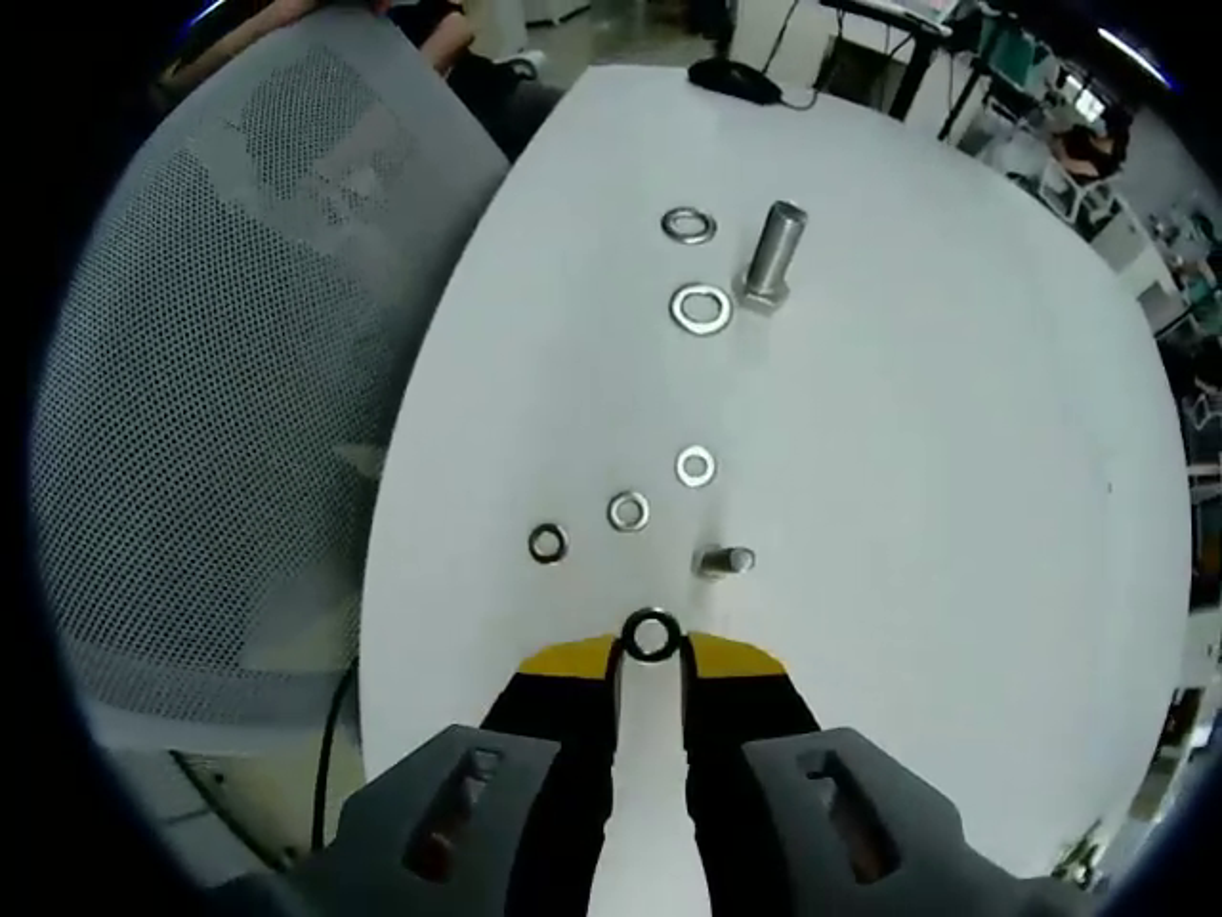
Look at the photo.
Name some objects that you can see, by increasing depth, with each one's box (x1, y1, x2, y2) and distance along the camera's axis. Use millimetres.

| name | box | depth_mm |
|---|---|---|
| silver metal washer | [607, 491, 649, 533] | 189 |
| silver hex bolt | [735, 201, 808, 315] | 204 |
| silver metal washer | [670, 283, 733, 336] | 219 |
| silver metal washer | [661, 206, 718, 245] | 238 |

